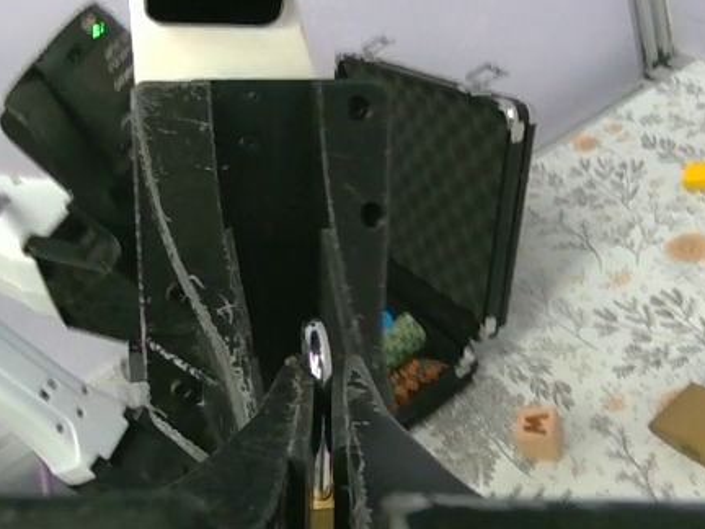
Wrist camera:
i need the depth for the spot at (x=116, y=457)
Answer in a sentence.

The z-distance from the camera to the spot at (x=116, y=457) is 20.6 inches.

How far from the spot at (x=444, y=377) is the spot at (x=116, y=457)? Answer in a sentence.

The estimated distance from the spot at (x=444, y=377) to the spot at (x=116, y=457) is 11.0 inches.

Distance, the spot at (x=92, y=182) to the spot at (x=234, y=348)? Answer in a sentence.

The Euclidean distance from the spot at (x=92, y=182) to the spot at (x=234, y=348) measures 5.7 inches.

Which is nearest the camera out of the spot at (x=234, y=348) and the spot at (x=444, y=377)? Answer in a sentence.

Comparing the spot at (x=234, y=348) with the spot at (x=444, y=377), the nearer to the camera is the spot at (x=234, y=348).

